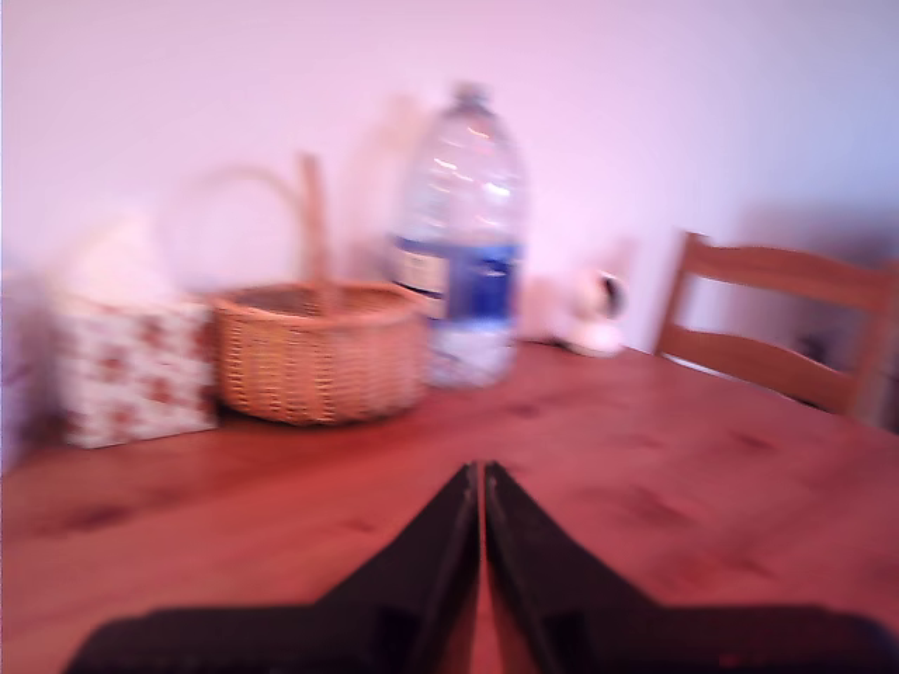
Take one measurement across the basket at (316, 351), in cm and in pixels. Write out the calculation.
True size ≈ 29.9 cm
Opposite edges: (308, 156), (327, 423)
Apparent size = √((327 - 308)² + (423 - 156)²) = 268 px
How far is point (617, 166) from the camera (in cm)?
99.0
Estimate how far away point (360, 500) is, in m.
0.501
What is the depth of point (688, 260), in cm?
100.2
